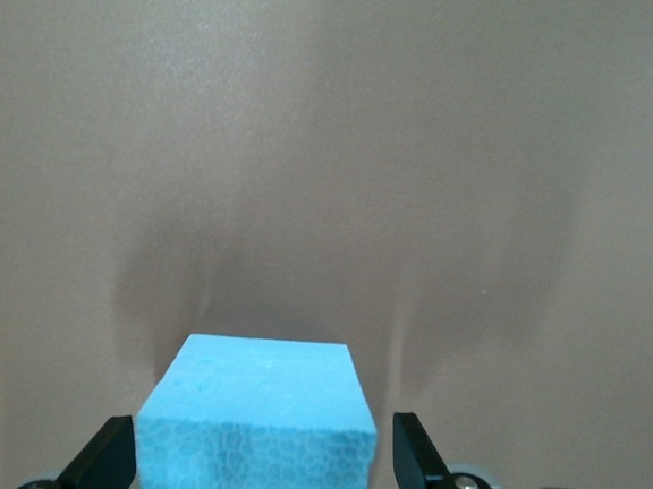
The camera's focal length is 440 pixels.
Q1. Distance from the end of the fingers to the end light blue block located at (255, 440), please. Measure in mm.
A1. Estimated at 60mm.

